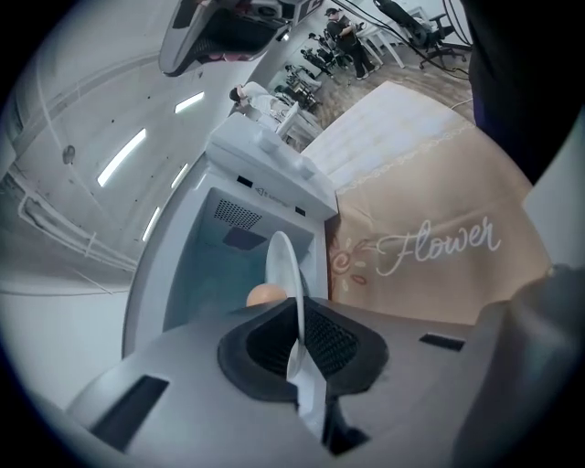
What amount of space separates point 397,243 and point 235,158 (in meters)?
0.235

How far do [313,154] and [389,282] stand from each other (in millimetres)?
445

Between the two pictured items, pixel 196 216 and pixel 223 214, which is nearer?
pixel 196 216

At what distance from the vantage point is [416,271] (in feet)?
0.419

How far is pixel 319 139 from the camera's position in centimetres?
44.9

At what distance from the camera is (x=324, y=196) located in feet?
0.763

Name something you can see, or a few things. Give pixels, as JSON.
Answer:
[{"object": "plate", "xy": [281, 264]}, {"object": "food", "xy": [267, 295]}]

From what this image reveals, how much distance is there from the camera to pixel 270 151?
17.6 cm

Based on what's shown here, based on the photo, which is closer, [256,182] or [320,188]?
[256,182]

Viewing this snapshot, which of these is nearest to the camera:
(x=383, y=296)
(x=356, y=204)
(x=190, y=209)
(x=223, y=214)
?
(x=190, y=209)

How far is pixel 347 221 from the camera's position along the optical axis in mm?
237

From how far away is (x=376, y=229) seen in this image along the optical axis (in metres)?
0.190

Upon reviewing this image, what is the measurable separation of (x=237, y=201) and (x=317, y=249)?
0.459 ft

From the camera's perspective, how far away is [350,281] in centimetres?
19.5

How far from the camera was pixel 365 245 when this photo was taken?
197mm

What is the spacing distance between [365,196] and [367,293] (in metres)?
0.162

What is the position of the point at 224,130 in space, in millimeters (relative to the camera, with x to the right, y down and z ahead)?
(-90, -131, 142)

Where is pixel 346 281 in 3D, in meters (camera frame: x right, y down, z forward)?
(0.081, 0.077, 0.199)
